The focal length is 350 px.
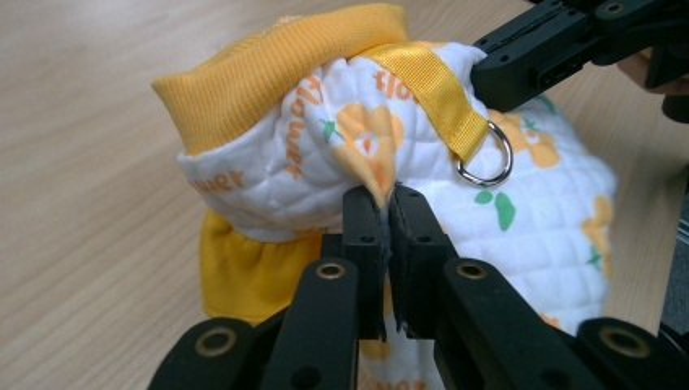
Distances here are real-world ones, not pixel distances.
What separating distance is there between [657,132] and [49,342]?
42.2cm

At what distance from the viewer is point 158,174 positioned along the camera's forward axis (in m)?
0.210

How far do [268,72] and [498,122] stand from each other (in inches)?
3.25

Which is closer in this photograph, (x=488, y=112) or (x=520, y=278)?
(x=520, y=278)

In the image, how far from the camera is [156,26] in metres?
0.292

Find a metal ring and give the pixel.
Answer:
(486,160)

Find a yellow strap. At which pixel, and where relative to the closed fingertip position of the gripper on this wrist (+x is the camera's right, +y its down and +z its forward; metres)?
(442, 90), offset (0.019, -0.038, -0.010)

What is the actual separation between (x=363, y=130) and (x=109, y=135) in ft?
0.654

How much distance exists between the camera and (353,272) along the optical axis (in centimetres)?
6.5

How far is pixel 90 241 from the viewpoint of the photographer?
182 millimetres

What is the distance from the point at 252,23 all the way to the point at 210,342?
31.4 cm

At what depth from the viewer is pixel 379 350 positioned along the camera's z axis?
0.300ft

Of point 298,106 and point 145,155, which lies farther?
point 145,155

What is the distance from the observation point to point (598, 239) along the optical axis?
0.367 ft

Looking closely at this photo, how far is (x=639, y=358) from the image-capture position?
51 millimetres

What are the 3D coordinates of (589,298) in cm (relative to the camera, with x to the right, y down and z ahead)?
(6.5, 2.7, 9.3)

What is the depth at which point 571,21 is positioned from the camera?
119mm

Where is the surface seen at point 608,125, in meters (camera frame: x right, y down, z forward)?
(0.213, -0.056, 0.283)

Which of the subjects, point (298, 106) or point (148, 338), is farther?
point (148, 338)
